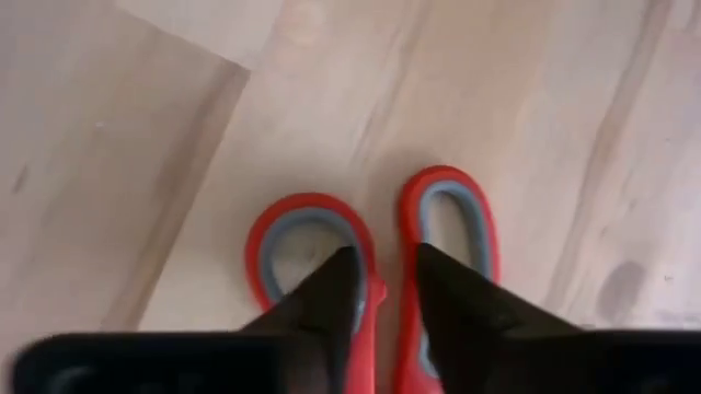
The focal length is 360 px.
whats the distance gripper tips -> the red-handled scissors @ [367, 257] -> 1.7 cm away.
